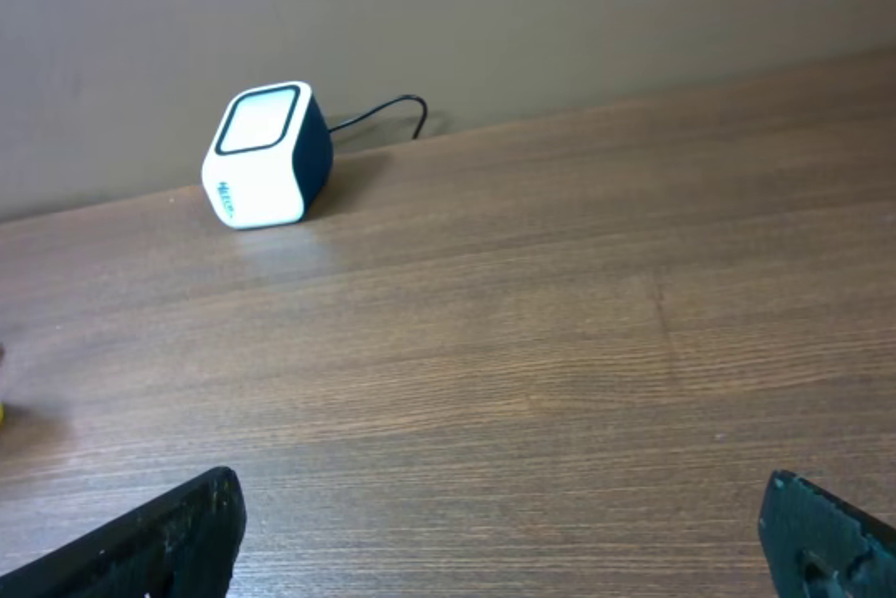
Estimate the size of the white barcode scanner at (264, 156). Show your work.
Actual size: about 11.2 cm
Edges: (203, 169), (330, 144)
Size in pixels = sqrt((330 - 203)^2 + (169 - 144)^2) = 129 px
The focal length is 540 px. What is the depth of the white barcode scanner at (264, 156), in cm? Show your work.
Distance = focal length * actual size / size in pixels = 540 * 11.2 / 129 = 46.9 cm
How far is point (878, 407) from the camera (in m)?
0.233
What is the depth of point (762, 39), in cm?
52.2
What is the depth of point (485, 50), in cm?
53.4
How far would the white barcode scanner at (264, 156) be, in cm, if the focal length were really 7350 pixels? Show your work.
Distance = focal length * actual size / size in pixels = 7350 * 11.2 / 129 = 638.1 cm
